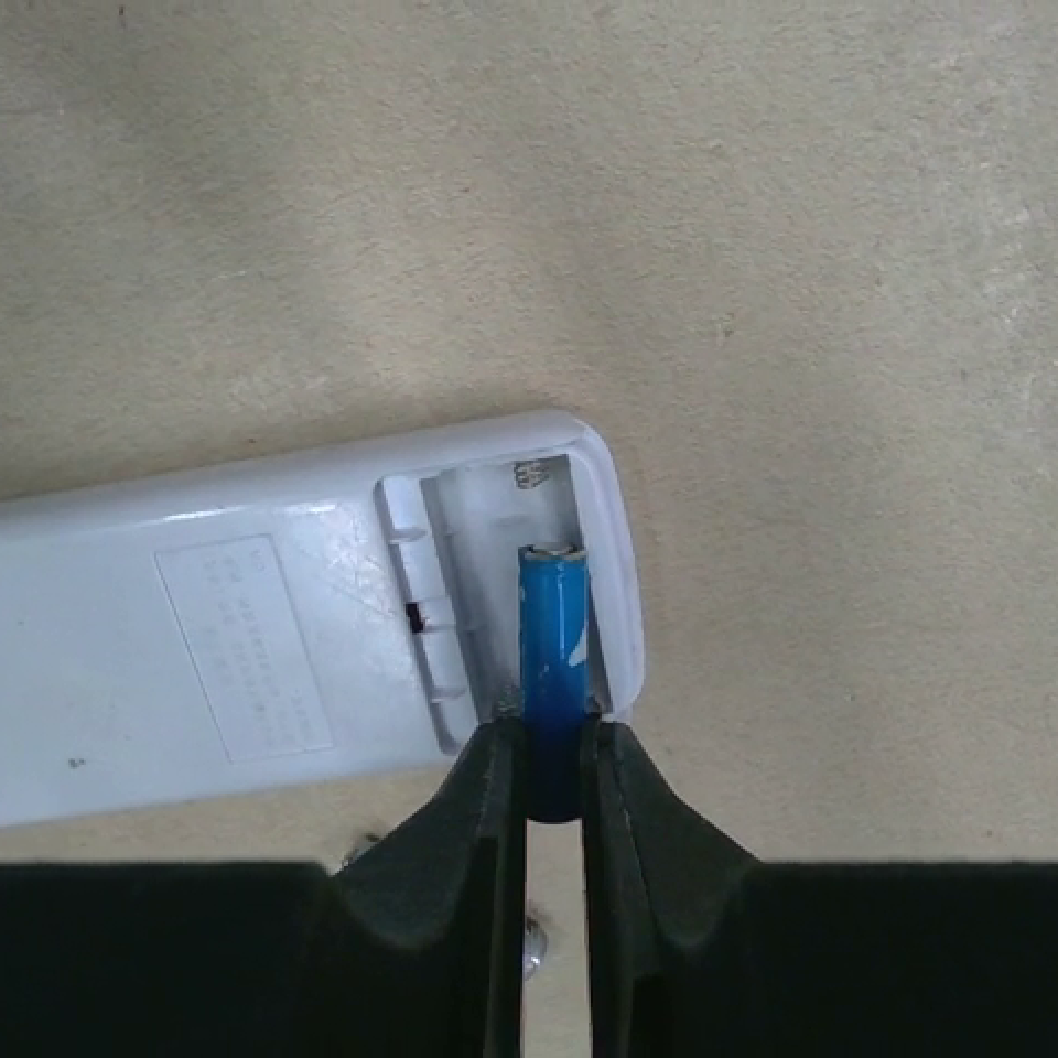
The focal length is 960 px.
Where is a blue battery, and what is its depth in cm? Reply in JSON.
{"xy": [556, 693], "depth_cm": 14.1}
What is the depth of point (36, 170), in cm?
13.6
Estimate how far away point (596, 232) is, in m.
0.140
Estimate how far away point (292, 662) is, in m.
0.148
